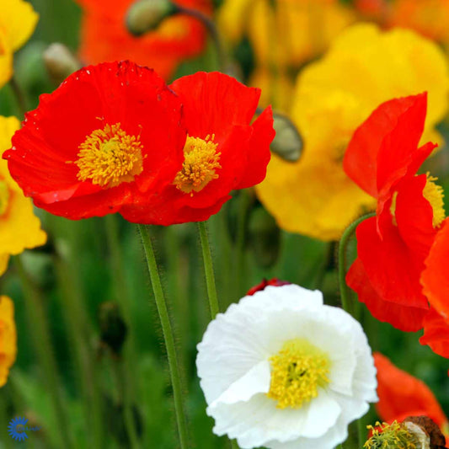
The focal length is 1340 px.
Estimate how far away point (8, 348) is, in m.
0.60
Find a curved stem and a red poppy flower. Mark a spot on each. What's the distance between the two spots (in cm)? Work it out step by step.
Curved stem: pixel (344, 259), depth ≈ 55.9 cm
Red poppy flower: pixel (396, 211), depth ≈ 53.9 cm
Difference across the image ≈ 2.8 cm
Depth difference = 55.9 − 53.9 = 2.0 cm
Total distance = √(difference across the image² + depth difference²) = √(2.8² + 2.0²) = 3.4 cm
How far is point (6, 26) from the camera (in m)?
0.65
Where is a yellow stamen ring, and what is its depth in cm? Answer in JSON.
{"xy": [109, 157], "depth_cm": 51.5}
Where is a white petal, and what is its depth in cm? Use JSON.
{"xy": [273, 419], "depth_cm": 48.9}
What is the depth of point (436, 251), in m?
0.49
